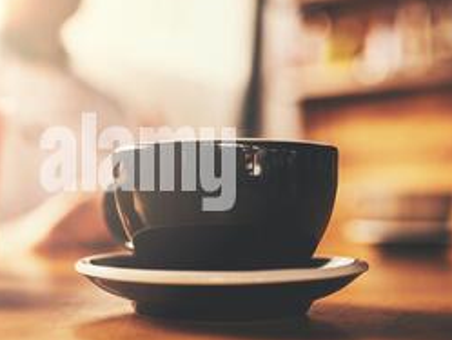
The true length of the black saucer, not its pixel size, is 14.2 cm.
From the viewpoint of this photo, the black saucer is 54.7 cm away.
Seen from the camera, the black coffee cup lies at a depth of 58.3 cm.
